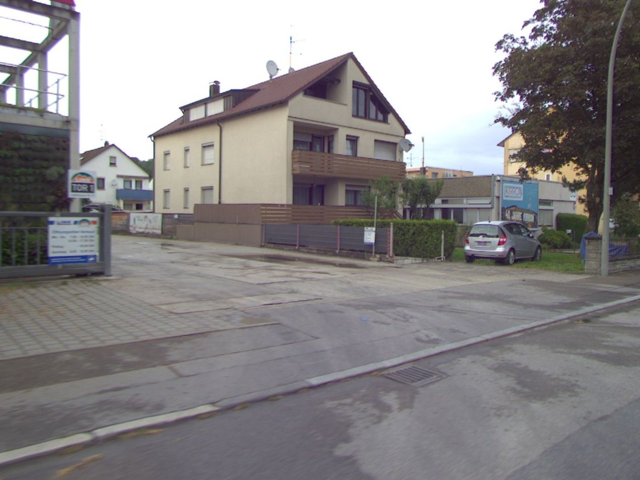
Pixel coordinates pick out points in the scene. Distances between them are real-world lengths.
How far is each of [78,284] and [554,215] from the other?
114ft

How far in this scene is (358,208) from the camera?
92.1 feet

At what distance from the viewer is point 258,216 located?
23.4 meters

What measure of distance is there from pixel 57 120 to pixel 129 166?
4712 cm

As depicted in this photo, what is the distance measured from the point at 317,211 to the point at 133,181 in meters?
38.7

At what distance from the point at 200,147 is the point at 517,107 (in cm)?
1850

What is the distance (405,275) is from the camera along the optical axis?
1355cm

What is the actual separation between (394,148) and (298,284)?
67.7ft

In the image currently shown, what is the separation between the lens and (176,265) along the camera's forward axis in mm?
15255

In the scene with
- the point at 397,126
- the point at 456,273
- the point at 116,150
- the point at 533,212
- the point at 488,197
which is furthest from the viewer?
the point at 116,150

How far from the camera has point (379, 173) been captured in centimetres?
2839

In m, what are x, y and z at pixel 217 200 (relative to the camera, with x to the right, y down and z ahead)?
(-6.19, -2.26, 29.90)

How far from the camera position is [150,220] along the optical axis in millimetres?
32976

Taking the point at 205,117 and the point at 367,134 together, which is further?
the point at 205,117

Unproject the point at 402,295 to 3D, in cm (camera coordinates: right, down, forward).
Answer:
(161, 105, 995)

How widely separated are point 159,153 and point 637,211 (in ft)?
126

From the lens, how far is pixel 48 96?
15.1 metres

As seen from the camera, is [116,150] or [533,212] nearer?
[533,212]

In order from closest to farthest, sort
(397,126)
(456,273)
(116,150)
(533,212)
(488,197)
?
(456,273)
(397,126)
(488,197)
(533,212)
(116,150)

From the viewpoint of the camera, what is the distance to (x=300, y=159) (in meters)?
24.5

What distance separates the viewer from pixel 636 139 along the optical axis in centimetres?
1845

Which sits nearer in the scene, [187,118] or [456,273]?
[456,273]

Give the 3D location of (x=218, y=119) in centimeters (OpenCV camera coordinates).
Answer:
(-604, -687, 2937)
